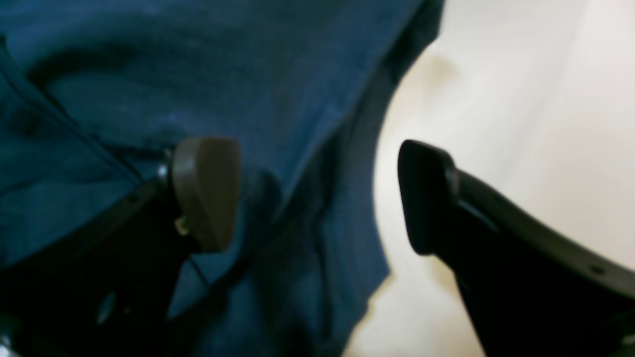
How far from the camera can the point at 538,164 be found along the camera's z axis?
0.174m

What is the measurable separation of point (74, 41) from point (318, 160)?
104mm

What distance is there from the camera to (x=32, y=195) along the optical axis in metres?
0.115

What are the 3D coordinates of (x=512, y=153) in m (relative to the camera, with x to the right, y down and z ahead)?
(0.122, -0.016, 0.170)

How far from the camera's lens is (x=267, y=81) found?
0.407ft

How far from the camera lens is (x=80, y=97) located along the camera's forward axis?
0.110 m

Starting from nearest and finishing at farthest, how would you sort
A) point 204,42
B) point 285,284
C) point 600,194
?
1. point 204,42
2. point 285,284
3. point 600,194

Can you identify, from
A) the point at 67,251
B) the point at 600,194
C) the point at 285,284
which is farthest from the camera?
the point at 600,194

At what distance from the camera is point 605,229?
19.0 cm

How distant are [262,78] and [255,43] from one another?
0.047 ft

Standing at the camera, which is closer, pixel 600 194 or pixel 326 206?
pixel 326 206

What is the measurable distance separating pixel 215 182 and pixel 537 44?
208 mm

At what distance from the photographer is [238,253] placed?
122mm

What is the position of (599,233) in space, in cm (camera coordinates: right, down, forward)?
(19.9, 3.8, 18.9)

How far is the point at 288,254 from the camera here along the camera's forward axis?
0.141m

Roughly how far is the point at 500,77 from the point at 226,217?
17.7 cm

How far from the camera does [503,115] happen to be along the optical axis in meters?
0.167

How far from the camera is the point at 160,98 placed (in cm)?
11.7

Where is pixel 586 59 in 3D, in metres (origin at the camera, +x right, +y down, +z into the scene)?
(0.177, -0.079, 0.177)

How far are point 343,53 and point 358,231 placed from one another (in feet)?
0.296

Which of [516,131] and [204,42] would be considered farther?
[516,131]

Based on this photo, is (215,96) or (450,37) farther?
(450,37)

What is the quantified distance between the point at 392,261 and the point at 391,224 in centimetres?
2.1
